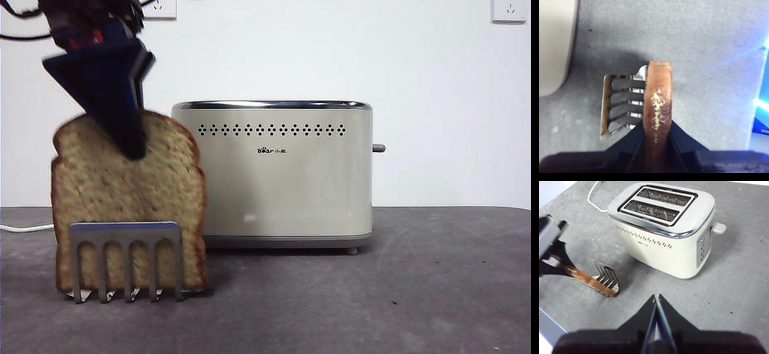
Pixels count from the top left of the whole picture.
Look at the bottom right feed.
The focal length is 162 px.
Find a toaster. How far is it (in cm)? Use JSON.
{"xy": [665, 234], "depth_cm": 32.6}
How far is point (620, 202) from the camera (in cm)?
40.8
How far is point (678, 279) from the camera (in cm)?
46.7
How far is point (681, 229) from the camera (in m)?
0.32
